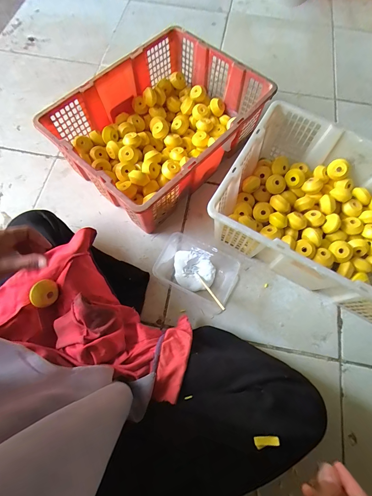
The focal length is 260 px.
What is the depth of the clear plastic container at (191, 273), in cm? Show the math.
Opposite edges: (161, 252), (232, 291)
Real size ≈ 18.6 cm
Apparent size = √((232 − 161)² + (291 − 252)²) = 81 px
Distance = focal length × real size ÷ apparent size = 260 × 18.6 ÷ 81 = 59.7 cm
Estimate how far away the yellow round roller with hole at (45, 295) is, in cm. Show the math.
Opposite edges: (29, 293), (59, 293)
Real size ≈ 5.3 cm
Apparent size = 59 − 29 = 30 px
Distance = focal length × real size ÷ apparent size = 260 × 5.3 ÷ 30 = 45.9 cm
